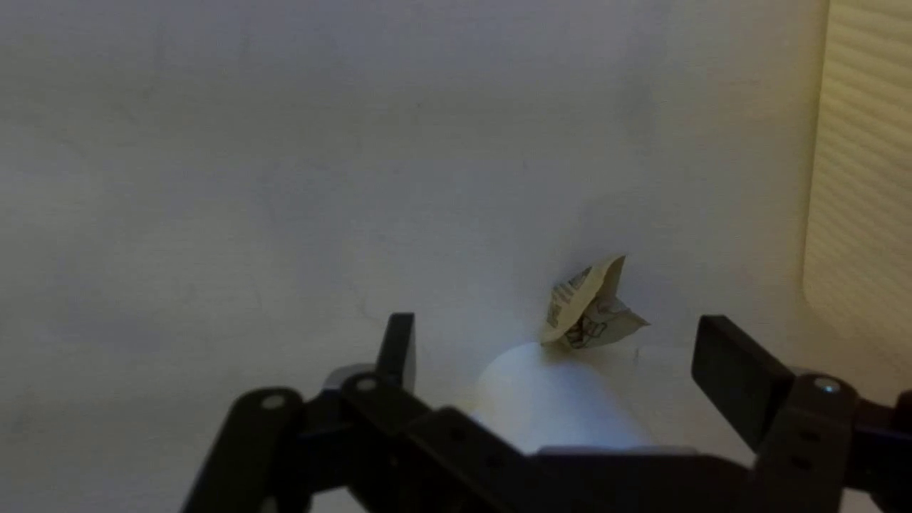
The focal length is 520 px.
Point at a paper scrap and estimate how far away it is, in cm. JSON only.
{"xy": [590, 319], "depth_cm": 20.5}
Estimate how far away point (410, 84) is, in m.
0.166
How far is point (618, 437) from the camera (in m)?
0.189
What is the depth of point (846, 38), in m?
0.172
